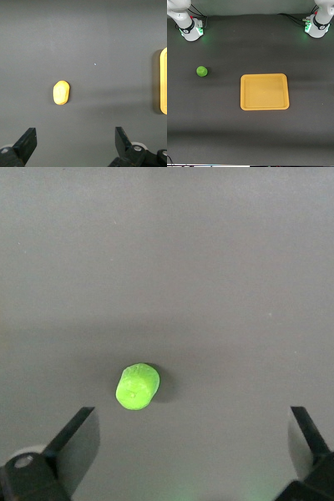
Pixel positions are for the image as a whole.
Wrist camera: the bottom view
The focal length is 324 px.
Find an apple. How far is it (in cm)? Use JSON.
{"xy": [138, 387], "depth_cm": 54.7}
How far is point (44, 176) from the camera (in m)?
0.531
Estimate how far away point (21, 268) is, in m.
0.568
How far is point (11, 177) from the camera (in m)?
0.532
